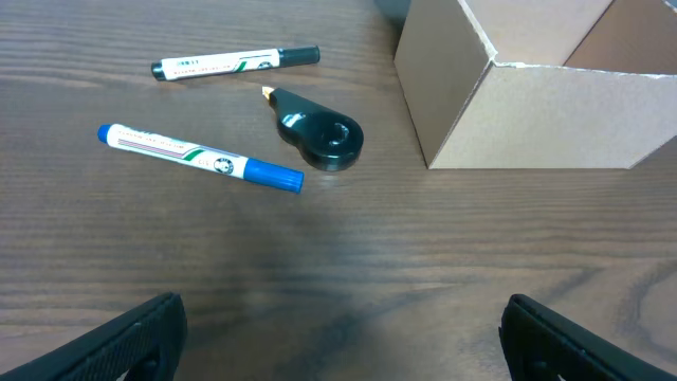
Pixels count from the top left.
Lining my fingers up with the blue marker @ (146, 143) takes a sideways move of 0.127 m left.
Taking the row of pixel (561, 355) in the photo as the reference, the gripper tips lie above it.
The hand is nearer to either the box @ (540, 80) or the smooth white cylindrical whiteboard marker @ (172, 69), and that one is the box.
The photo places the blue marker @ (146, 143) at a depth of 0.225 m.
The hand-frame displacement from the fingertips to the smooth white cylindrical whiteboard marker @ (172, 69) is 0.132 m left, 0.040 m up and 0.212 m forward.
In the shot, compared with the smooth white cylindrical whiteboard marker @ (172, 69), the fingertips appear lower.
